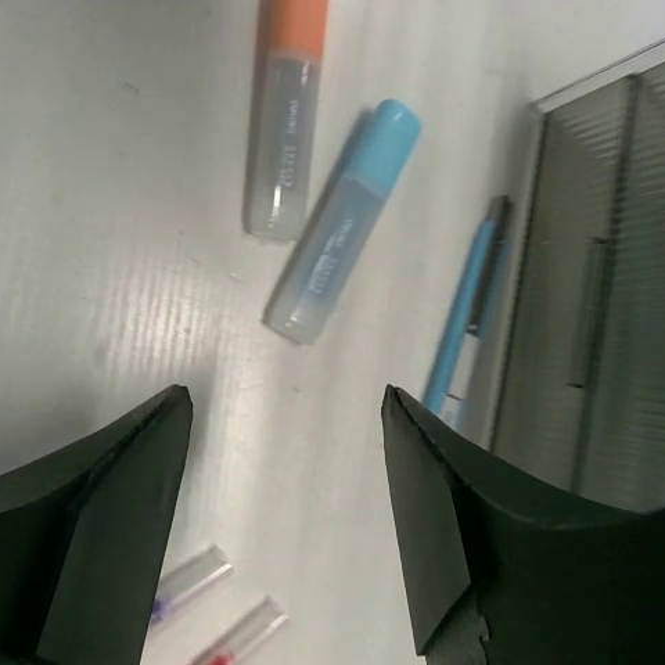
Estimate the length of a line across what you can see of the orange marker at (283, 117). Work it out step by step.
True size ≈ 2.3 cm
Edges: (260, 115), (314, 121)
Apparent size = √((314 − 260)² + (121 − 115)²) = 54 px
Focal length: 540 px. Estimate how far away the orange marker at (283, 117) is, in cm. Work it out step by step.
Distance = focal length × true size ÷ apparent size = 540 × 2.3 ÷ 54 = 23.0 cm
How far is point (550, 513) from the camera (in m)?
0.07
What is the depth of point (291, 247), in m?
0.24
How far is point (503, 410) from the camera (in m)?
0.28
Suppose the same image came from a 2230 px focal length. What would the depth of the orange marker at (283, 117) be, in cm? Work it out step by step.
Distance = focal length × true size ÷ apparent size = 2230 × 2.3 ÷ 54 = 95.0 cm
